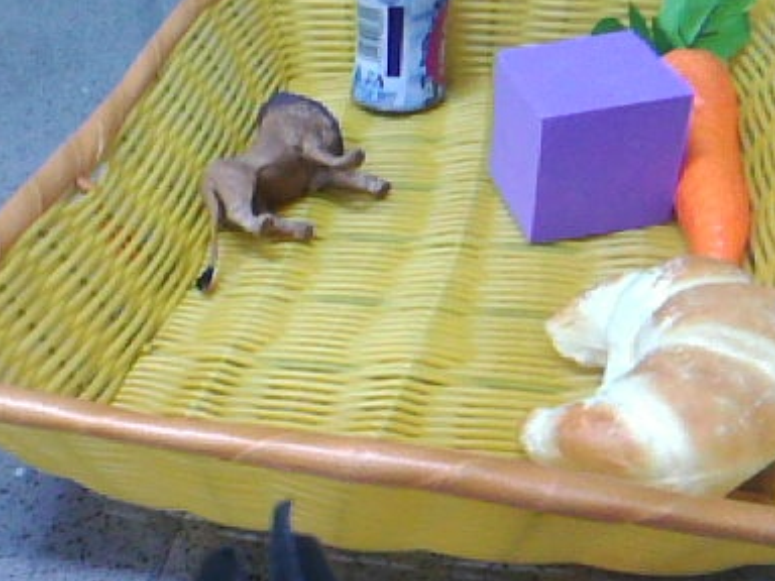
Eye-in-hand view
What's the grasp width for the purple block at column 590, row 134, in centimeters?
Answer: 8.1 cm
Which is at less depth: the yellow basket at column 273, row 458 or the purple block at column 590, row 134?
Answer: The yellow basket
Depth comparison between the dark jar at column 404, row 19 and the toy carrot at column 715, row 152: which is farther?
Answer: The dark jar
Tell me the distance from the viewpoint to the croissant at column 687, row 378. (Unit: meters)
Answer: 0.271 m
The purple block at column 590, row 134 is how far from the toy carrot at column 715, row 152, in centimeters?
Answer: 6.2 cm
